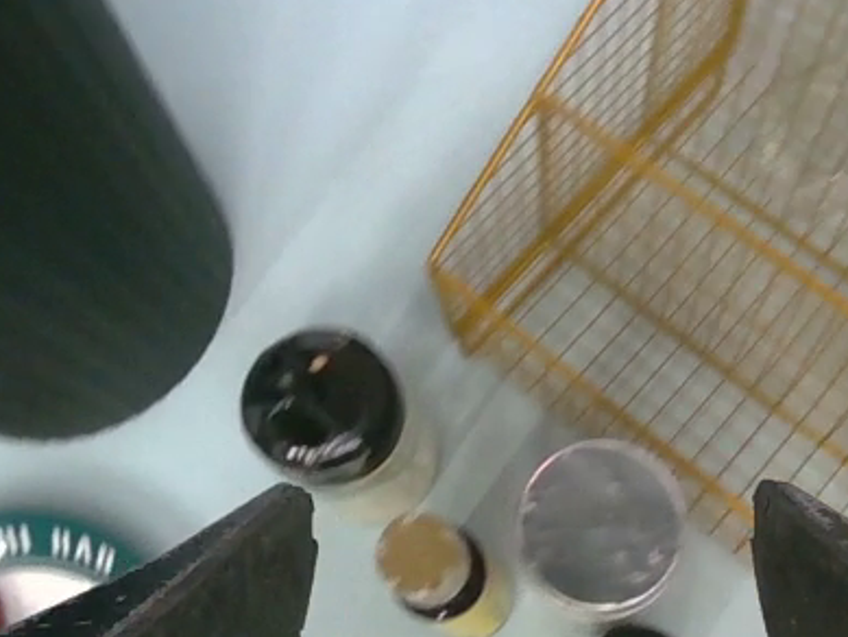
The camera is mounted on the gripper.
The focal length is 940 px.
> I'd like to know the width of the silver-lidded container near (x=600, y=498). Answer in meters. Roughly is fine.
It's about 0.05 meters across.
